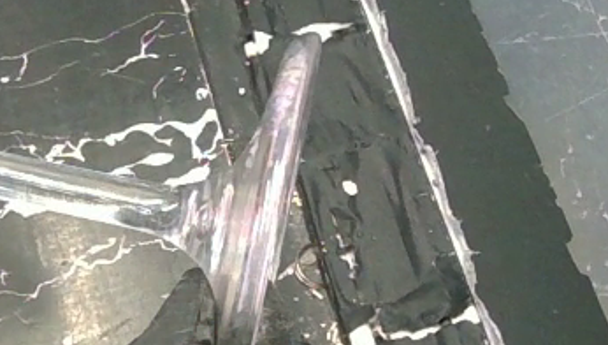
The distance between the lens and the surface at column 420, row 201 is 37.9 centimetres.
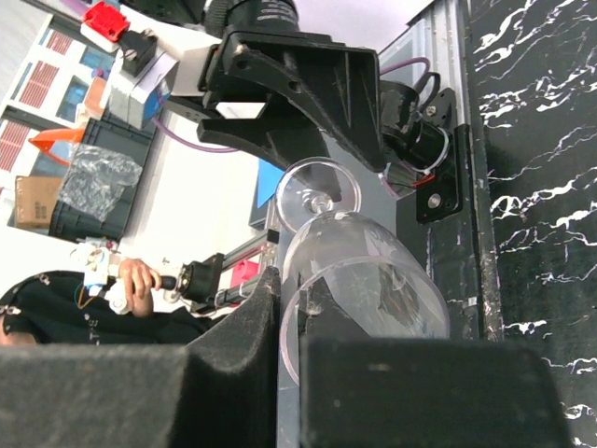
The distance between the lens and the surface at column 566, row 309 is 35.0 centimetres.
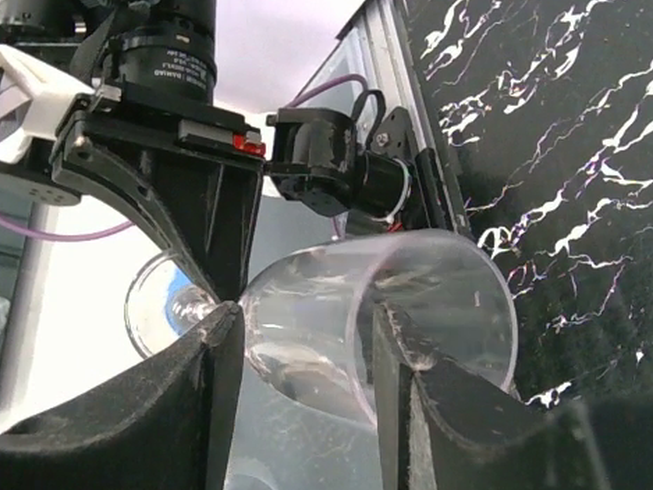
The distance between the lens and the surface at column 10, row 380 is 210.2 centimetres.
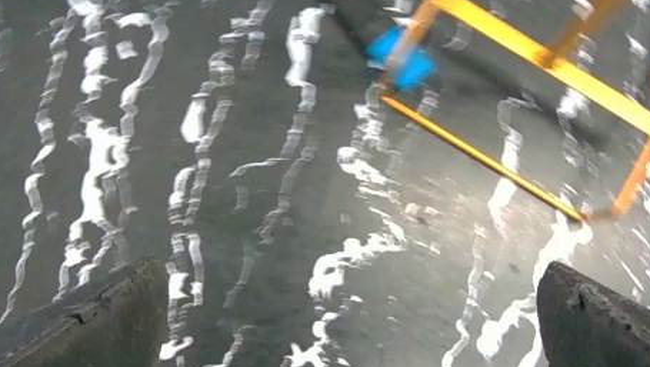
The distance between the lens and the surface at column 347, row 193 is 38.3 centimetres.
